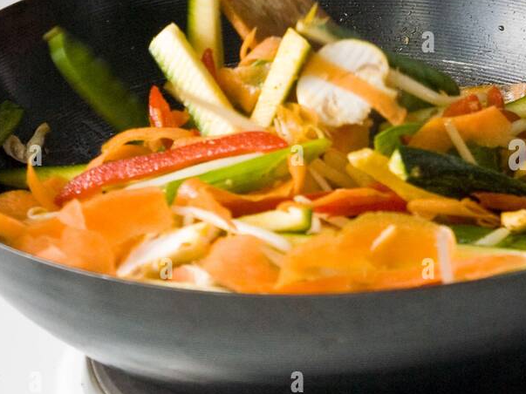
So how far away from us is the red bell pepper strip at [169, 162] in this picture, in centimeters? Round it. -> 65 centimetres
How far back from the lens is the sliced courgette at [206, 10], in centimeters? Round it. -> 73 centimetres
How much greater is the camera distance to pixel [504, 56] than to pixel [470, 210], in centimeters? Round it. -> 14 centimetres
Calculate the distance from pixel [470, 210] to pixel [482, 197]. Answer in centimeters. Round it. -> 1 centimetre
